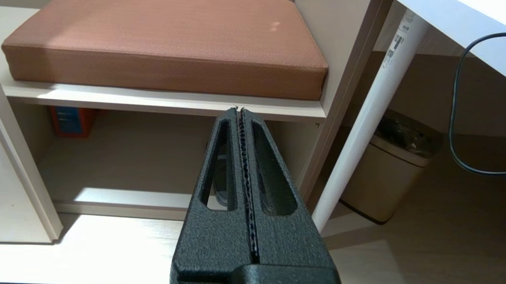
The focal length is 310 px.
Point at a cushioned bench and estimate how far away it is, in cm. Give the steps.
Position in the image: (163, 38)
Endpoints: (16, 29), (319, 50)
Size in the image = √((319 - 16)² + (50 - 29)²) = 304 px
Real size ≈ 66.0 cm
Depth = focal length · real size / size in the image = 310 · 66.0 / 304 = 67.3 cm
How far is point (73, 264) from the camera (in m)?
0.799
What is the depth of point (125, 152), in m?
1.020
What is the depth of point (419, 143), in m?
0.773
